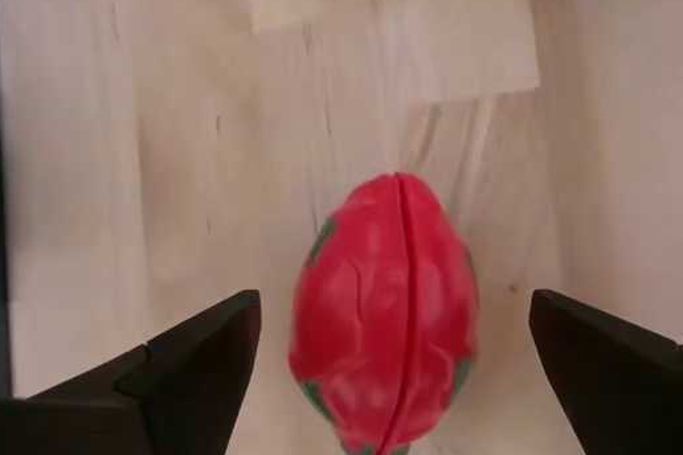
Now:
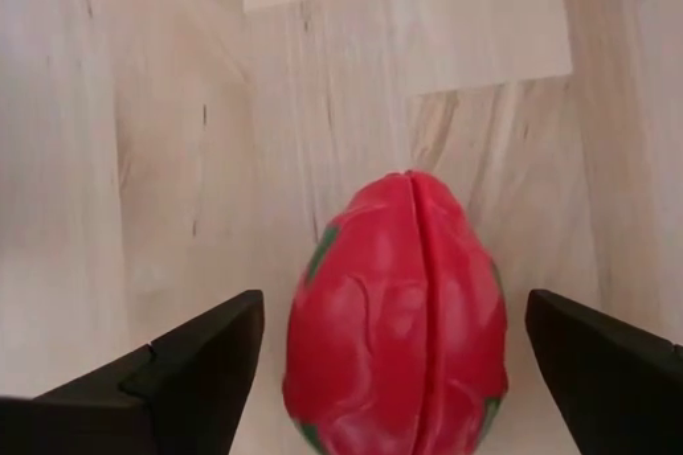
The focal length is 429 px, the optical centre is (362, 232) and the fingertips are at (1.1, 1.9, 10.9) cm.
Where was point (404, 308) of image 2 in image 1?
[389, 285]
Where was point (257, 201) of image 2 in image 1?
[265, 198]
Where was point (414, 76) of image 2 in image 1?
[403, 90]
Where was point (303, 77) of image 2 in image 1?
[305, 90]
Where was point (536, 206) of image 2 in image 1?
[508, 203]
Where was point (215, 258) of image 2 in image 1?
[227, 249]
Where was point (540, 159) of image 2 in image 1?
[512, 162]
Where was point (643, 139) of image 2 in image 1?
[600, 146]
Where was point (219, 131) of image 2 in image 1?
[231, 139]
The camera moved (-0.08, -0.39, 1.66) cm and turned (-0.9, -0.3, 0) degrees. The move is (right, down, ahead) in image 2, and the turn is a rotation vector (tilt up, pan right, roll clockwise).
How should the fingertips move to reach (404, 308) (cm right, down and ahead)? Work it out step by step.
Match in image 1: (389, 285)
Lens distortion: small
Without the rotation = (389, 285) rotated by (0.9, 0.3, 0) degrees = (391, 278)
Parallax in y = 278 - 308 = -30 px
Pixels from centre = 278 - 232 = 46 px
Depth = (focal length * move down - pixels from centre * move ahead) / parallax = (429 * (-0.39) - 46 * 1.66) / (-30) = (-167.31 - 76.36) / (-30) = -243.67 / (-30) = 8.1 cm
Right of the camera = (x - centre x) * depth / focal length = (404 - 362) * 8.1 / 429 = 0.8 cm
Down from the camera = (y - centre y) * depth / focal length = (308 - 232) * 8.1 / 429 = 1.4 cm
From the fingertips = (right, down, depth) - fingertips = (0.8, 1.4, 8.1) - (1.1, 1.9, 10.9) = (-0.3, -0.5, -2.8) cm
Is that point where the fingertips would close? maybe
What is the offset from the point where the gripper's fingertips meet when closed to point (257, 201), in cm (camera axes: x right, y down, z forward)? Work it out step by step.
Match in image 1: (265, 198)
Lens distortion: small
Without the rotation = (265, 198) rotated by (0.9, 0.3, 0) degrees = (267, 191)
Parallax in x = 267 - 257 = 10 px
Pixels from centre = 267 - 362 = -95 px
Depth = (focal length * move right - pixels from centre * move ahead) / parallax = (429 * (-0.08) - (-95) * 1.66) / 10 = (-34.32 - (-157.7)) / 10 = 123.38 / 10 = 12.3 cm
Right of the camera = (x - centre x) * depth / focal length = (257 - 362) * 12.3 / 429 = -3.0 cm
Down from the camera = (y - centre y) * depth / focal length = (201 - 232) * 12.3 / 429 = -0.9 cm
From the fingertips = (right, down, depth) - fingertips = (-3.0, -0.9, 12.3) - (1.1, 1.9, 10.9) = (-4.1, -2.8, 1.4) cm
Is that point where the fingertips would close? no
